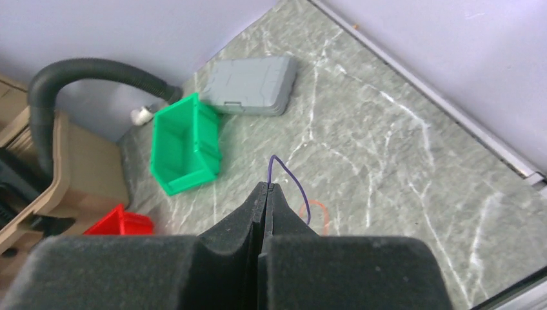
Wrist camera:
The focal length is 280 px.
Operator: With pixel columns counted from the left edge, is the green bin near (x=185, y=161)'s column minus the centre column negative or positive?
(A) negative
(B) positive
Robot: A
Operator: From the point of view of a person staring straight into this camera, is the green bin near (x=185, y=161) toward their left or right?
(A) right
(B) left
Robot: A
